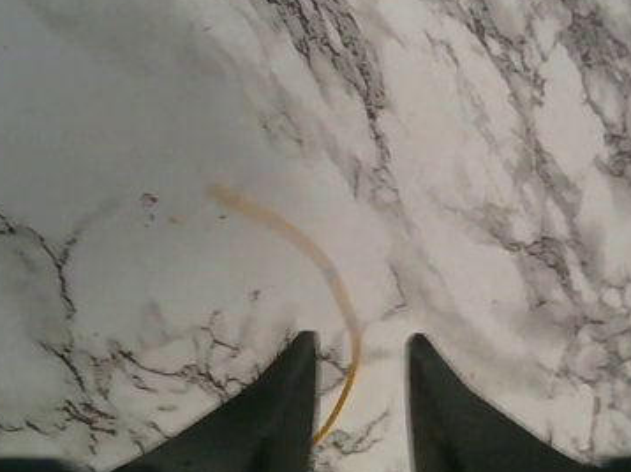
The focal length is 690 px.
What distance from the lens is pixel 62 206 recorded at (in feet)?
0.494

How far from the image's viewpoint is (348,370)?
0.682ft

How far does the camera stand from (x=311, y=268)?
19.6 cm

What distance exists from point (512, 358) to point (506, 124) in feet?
0.297

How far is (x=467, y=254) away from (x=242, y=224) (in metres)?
0.096

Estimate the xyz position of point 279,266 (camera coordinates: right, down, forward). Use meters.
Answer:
(-0.009, 0.008, 0.188)

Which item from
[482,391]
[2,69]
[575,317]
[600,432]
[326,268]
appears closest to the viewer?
[2,69]

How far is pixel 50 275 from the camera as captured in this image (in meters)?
0.150

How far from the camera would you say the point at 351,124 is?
0.202 meters

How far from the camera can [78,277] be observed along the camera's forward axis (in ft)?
0.504

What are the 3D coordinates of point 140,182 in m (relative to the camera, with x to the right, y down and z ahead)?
(-0.040, -0.012, 0.161)

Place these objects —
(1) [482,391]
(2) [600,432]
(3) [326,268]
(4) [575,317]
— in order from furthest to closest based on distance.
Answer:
(2) [600,432], (4) [575,317], (1) [482,391], (3) [326,268]

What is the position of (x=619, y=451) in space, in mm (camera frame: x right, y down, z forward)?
(155, 110, 336)

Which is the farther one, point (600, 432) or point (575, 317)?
point (600, 432)

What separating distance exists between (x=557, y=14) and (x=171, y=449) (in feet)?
0.792

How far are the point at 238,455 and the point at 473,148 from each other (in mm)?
178

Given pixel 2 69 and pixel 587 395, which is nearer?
pixel 2 69

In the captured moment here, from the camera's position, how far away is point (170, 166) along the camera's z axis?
0.166 m

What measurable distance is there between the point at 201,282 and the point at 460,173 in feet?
0.344

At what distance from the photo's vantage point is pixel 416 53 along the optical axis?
0.712 feet

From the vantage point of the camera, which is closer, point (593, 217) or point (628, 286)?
point (593, 217)

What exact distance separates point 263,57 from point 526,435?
4.88 inches

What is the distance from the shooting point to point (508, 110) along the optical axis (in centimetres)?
25.1
